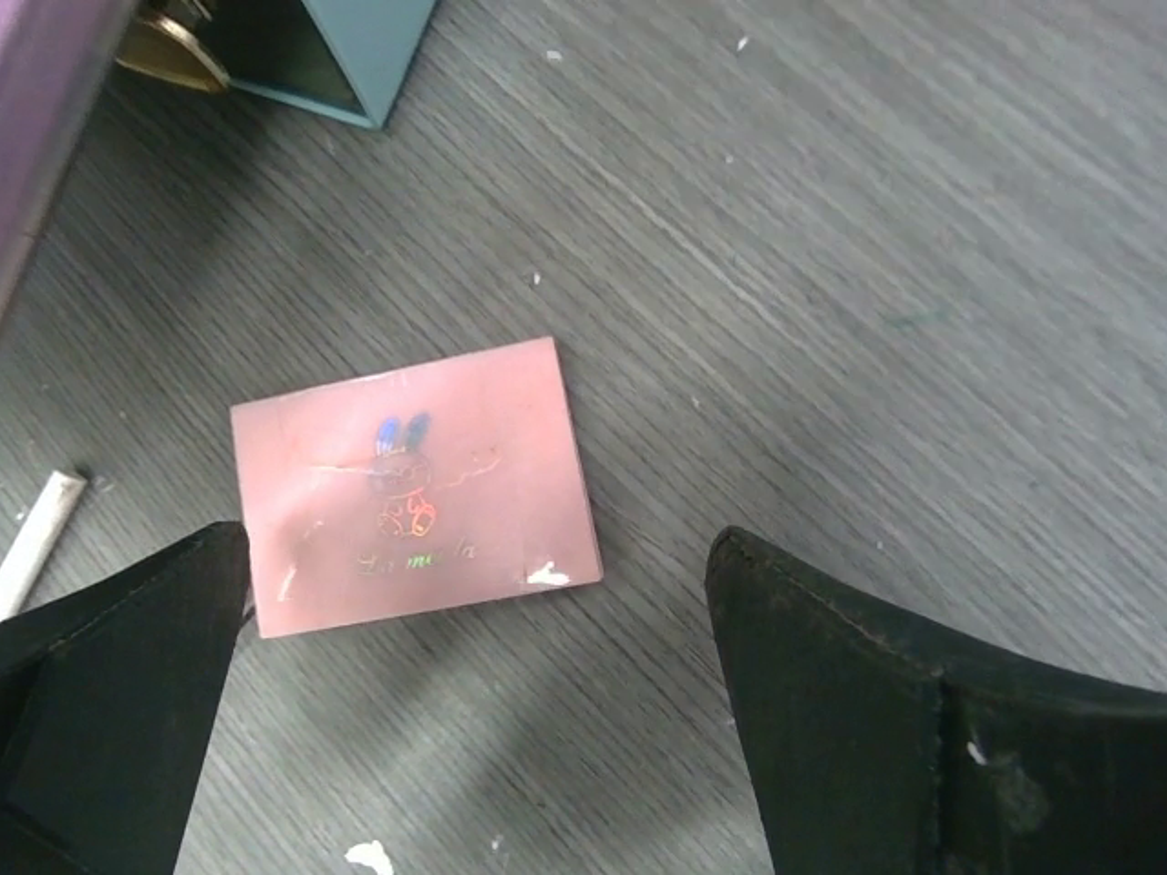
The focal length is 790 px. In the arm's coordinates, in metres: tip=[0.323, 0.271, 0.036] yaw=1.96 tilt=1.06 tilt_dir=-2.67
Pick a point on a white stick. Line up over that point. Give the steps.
White stick: pixel (53, 509)
Going straight down, the gripper lands at: (479, 546)
Gap right in the image ≈ -0.103 m
Gap up in the image ≈ 0.010 m
Image right, in the arm's axes = (cos(yaw), sin(yaw)) = (cos(1.96), sin(1.96)) = (-0.379, 0.925)
Image up, in the arm's axes = (-sin(yaw), cos(yaw)) = (-0.925, -0.379)
Move = gap right × image right + gap up × image up = -0.103 × (-0.379, 0.925) + 0.010 × (-0.925, -0.379) = (0.030, -0.099) m
New position = tip + move = (0.323, 0.271) + (0.030, -0.099) = (0.353, 0.172) m
Length of the move = √(0.030² + (-0.099)²) = 0.103 m
Lined up already (within 0.02 m)? 0.103 ≥ 0.02, so no
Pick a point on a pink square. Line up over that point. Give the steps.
Pink square: pixel (413, 491)
Going straight down, the gripper lands at: (479, 546)
Gap right in the image ≈ -0.015 m
Gap up in the image ≈ 0.011 m
Image right, in the arm's axes = (cos(yaw), sin(yaw)) = (cos(1.96), sin(1.96)) = (-0.379, 0.925)
Image up, in the arm's axes = (-sin(yaw), cos(yaw)) = (-0.925, -0.379)
Move = gap right × image right + gap up × image up = -0.015 × (-0.379, 0.925) + 0.011 × (-0.925, -0.379) = (-0.004, -0.018) m
New position = tip + move = (0.323, 0.271) + (-0.004, -0.018) = (0.319, 0.253) m
Length of the move = √((-0.004)² + (-0.018)²) = 0.018 m
Lined up already (within 0.02 m)? 0.018 < 0.02, so yes
